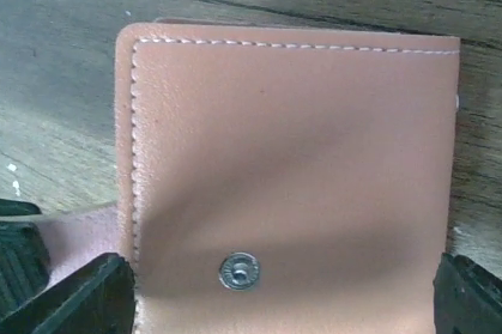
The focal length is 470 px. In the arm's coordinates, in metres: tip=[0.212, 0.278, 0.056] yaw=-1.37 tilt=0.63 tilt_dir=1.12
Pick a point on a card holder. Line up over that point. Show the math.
Card holder: at (285, 153)
Going straight down, the gripper lands at: (300, 271)
Offset right in the image ≈ -0.002 m
Offset up in the image ≈ 0.026 m
Image right, in the arm's axes = (cos(yaw), sin(yaw)) = (cos(-1.37), sin(-1.37)) = (0.199, -0.980)
Image up, in the arm's axes = (-sin(yaw), cos(yaw)) = (0.980, 0.199)
Move = offset right × image right + offset up × image up = -0.002 × (0.199, -0.980) + 0.026 × (0.980, 0.199) = (0.025, 0.007) m
New position = tip + move = (0.212, 0.278) + (0.025, 0.007) = (0.237, 0.285) m
Length of the move = √(0.025² + 0.007²) = 0.026 m
Lined up before the move (within 0.02 m)? 0.026 ≥ 0.02, so no
